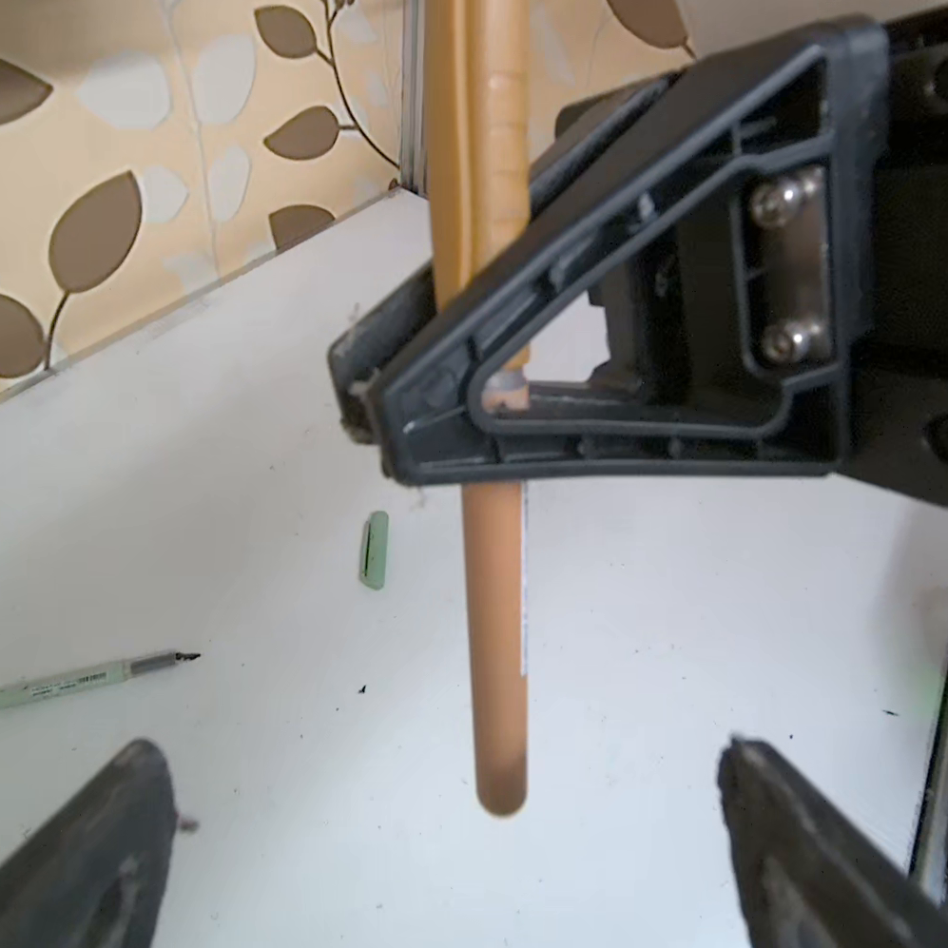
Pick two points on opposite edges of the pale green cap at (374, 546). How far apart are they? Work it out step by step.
True size: about 5.5 cm
Endpoints: (372, 588), (377, 511)
Size in the image = sqrt((377 - 372)^2 + (588 - 511)^2) = 77 px
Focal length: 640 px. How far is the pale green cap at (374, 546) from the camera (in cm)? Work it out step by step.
Distance from the camera = focal length * true size / size in the image = 640 * 5.5 / 77 = 45.7 cm
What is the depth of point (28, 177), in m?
0.511
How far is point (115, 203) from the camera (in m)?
0.575
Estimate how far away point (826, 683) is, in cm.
42.2
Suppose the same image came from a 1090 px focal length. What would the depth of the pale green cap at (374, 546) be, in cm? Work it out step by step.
Distance from the camera = focal length * true size / size in the image = 1090 * 5.5 / 77 = 77.9 cm
